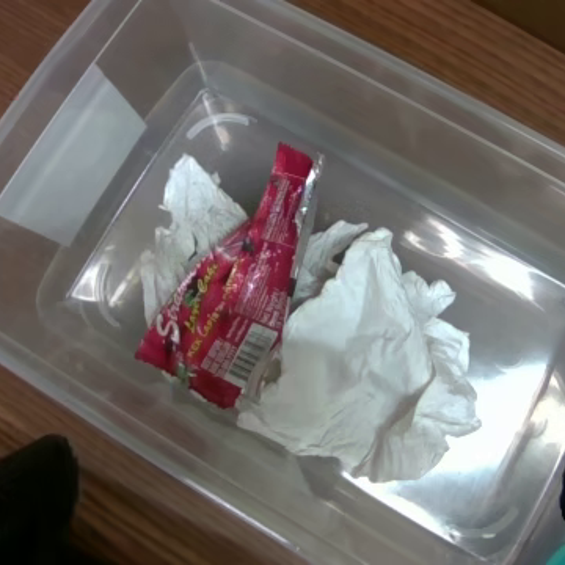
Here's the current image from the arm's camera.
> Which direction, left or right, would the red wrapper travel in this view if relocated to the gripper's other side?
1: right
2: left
1
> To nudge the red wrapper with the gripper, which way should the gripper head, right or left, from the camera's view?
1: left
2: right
1
